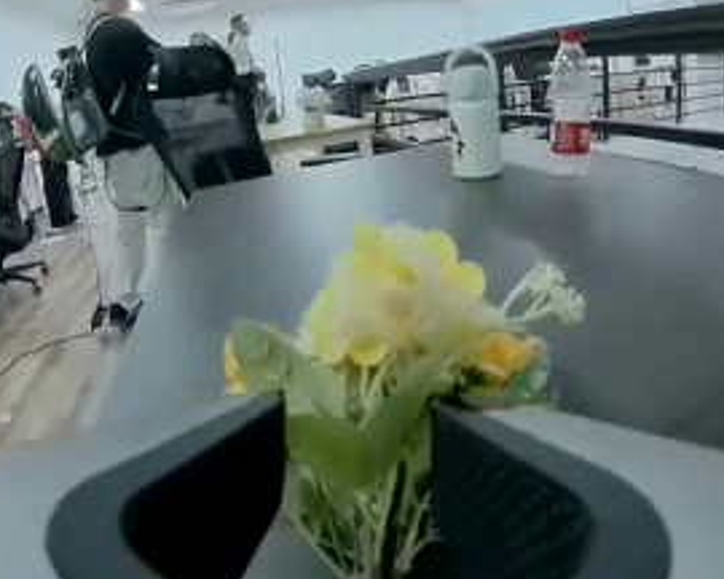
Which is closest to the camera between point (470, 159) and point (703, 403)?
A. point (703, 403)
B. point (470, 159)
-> A
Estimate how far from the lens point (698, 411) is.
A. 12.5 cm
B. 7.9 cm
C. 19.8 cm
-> C
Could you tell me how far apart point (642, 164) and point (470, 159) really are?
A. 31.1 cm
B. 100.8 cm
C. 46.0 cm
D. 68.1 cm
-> A
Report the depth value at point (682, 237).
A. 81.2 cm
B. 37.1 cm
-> B
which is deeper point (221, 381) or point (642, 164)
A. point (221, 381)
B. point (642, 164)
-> B
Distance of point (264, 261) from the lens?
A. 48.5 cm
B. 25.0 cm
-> A
